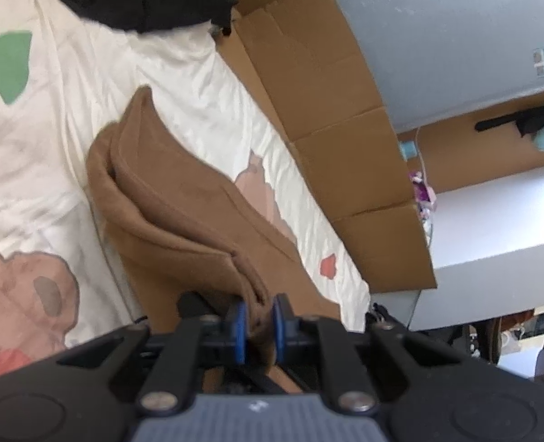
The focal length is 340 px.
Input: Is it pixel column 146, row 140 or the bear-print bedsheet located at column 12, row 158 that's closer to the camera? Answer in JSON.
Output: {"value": "bear-print bedsheet located at column 12, row 158"}
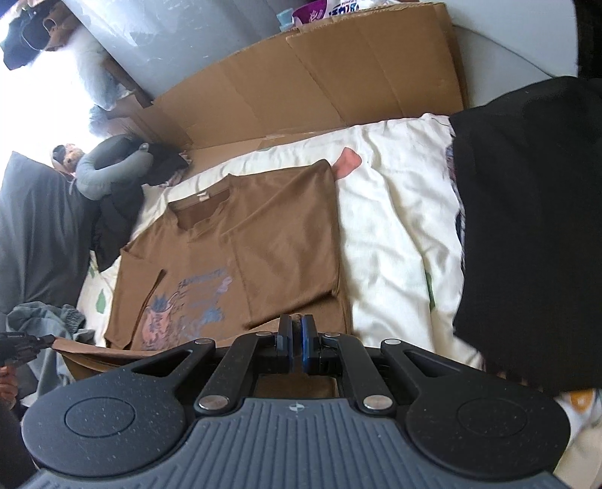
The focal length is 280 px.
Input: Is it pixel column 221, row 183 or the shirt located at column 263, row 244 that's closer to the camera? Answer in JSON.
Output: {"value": "shirt located at column 263, row 244"}
